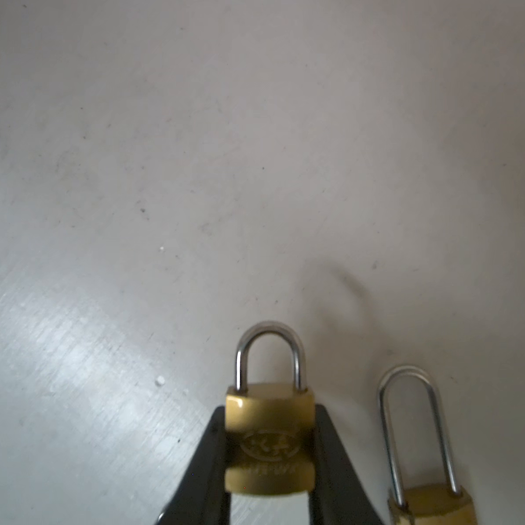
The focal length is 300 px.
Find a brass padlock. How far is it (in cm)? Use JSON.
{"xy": [270, 412], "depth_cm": 8.0}
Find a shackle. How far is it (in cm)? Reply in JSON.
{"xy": [399, 372], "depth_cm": 11.9}
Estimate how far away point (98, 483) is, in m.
0.118
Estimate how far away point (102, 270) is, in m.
0.120
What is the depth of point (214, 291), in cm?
12.0
